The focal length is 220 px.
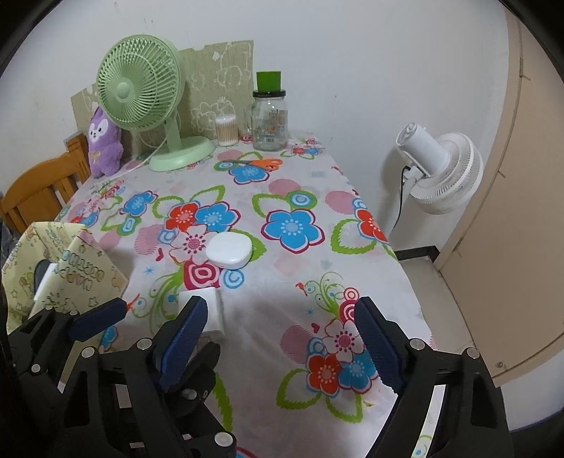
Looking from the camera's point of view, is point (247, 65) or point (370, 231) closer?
point (370, 231)

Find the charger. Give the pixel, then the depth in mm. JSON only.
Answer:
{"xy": [214, 310], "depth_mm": 177}

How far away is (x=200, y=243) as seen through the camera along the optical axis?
10.43 inches

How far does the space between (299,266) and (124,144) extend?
652mm

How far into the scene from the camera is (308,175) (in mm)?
384

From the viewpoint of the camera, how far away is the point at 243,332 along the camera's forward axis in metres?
0.187

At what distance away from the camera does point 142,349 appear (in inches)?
2.58

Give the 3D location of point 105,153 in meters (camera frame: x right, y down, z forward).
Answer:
(-0.469, -0.236, 0.405)

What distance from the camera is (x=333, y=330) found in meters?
0.187

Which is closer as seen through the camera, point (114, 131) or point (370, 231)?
point (370, 231)

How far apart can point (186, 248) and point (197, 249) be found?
0.017m

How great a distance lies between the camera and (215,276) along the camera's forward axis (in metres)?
0.231

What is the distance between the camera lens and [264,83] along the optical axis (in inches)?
14.13

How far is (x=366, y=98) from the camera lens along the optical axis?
1.656 feet

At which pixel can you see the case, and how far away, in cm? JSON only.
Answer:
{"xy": [229, 250], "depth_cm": 23.6}

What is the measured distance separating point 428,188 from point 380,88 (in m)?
0.330

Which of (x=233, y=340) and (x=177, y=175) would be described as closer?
(x=233, y=340)

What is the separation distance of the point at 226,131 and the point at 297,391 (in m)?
0.531

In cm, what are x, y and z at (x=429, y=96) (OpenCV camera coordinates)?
(50.4, -48.8, 47.6)
